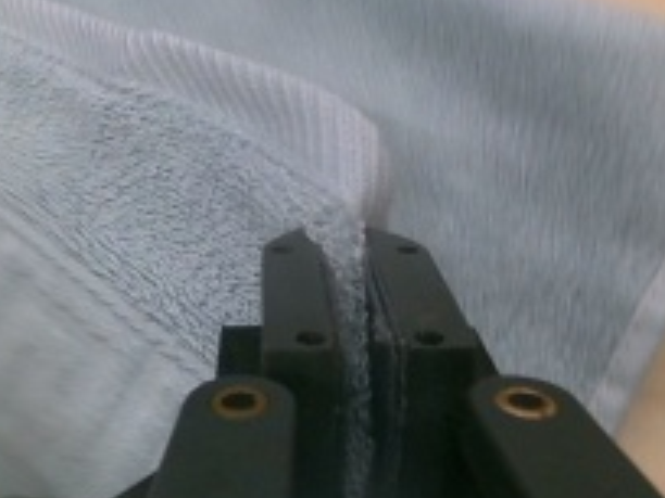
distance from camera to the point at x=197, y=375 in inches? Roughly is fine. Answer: 5 in.
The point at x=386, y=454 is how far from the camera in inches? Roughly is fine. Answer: 3 in.
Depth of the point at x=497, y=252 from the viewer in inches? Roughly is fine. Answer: 6 in.
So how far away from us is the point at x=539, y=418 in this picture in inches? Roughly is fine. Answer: 3 in.
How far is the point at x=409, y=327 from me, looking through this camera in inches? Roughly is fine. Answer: 3 in.
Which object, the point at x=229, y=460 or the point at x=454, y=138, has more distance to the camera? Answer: The point at x=454, y=138.
